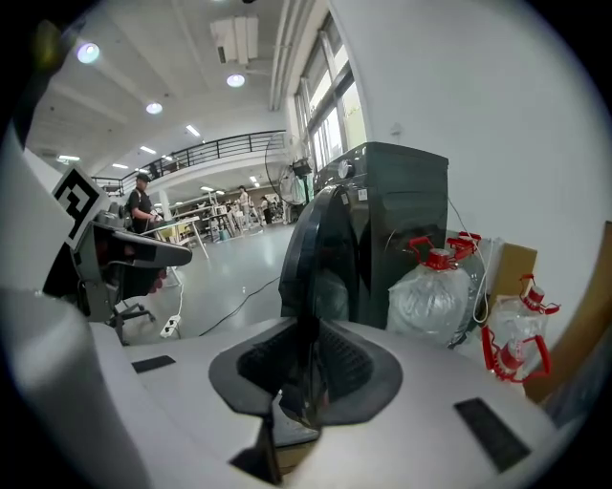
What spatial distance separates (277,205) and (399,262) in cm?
611.8

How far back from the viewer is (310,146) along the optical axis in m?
3.661

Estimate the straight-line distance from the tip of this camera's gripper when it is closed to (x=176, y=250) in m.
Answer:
0.184

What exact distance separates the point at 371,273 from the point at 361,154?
1.279ft

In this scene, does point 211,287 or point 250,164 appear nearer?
point 211,287

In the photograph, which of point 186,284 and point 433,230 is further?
point 186,284

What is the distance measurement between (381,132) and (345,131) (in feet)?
4.319

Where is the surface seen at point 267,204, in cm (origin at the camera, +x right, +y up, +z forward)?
(-179.0, 170.6, 598.2)

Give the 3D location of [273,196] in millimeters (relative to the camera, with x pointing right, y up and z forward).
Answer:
(-1638, 2205, 6327)

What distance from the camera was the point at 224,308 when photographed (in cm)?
109.3

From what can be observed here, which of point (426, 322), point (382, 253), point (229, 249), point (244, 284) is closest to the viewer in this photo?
point (426, 322)

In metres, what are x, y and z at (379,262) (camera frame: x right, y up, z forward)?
(0.240, -0.061, 0.463)

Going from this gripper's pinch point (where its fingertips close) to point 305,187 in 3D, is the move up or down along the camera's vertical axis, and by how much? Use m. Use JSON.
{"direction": "up", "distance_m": 0.653}

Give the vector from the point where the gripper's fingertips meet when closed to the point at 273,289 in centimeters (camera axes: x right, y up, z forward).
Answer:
(-31.8, -37.3, 118.9)

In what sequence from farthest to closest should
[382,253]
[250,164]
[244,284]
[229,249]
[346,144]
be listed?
1. [250,164]
2. [229,249]
3. [346,144]
4. [244,284]
5. [382,253]

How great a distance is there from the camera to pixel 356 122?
172.8cm

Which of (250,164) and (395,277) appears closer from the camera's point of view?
(395,277)

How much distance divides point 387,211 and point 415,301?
0.284 metres

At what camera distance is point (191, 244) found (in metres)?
4.026

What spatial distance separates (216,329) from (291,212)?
4.503 metres

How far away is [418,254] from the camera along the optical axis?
15.24 inches

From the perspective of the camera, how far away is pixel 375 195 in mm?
395

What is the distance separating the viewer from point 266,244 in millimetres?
2890

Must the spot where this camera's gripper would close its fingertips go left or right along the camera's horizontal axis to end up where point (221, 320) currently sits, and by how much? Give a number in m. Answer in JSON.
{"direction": "left", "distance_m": 0.671}

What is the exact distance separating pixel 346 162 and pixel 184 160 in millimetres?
7045

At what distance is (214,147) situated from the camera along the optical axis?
4314 mm

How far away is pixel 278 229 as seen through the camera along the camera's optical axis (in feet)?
13.738
